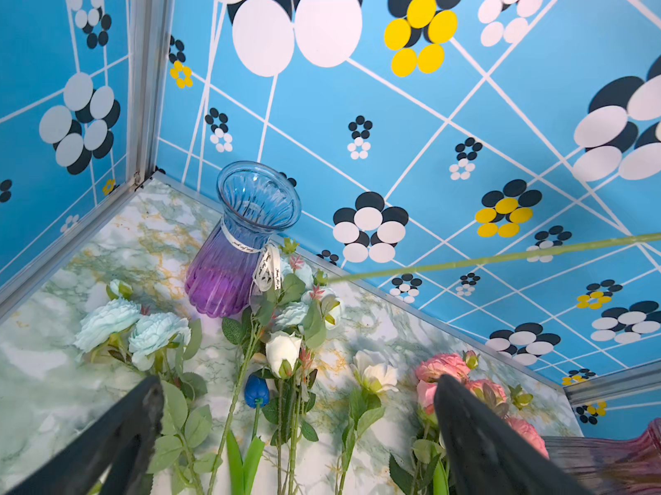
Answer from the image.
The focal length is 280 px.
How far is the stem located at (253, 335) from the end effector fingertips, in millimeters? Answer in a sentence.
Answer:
Measured from the fingertips, the stem located at (253, 335) is 329 mm away.
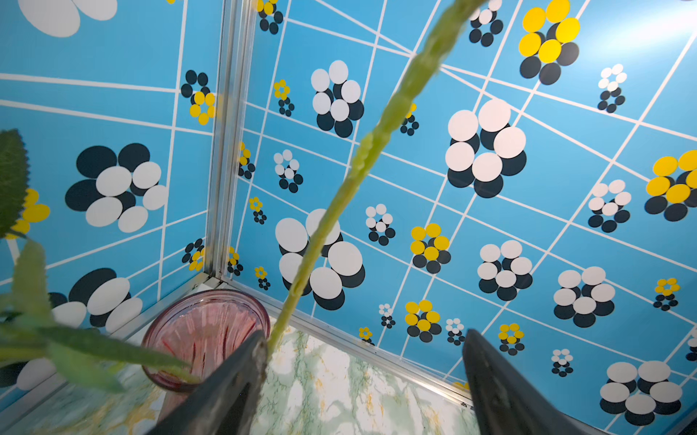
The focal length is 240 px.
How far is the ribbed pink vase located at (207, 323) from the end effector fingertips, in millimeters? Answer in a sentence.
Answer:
Measured from the fingertips, the ribbed pink vase located at (207, 323) is 223 mm away.
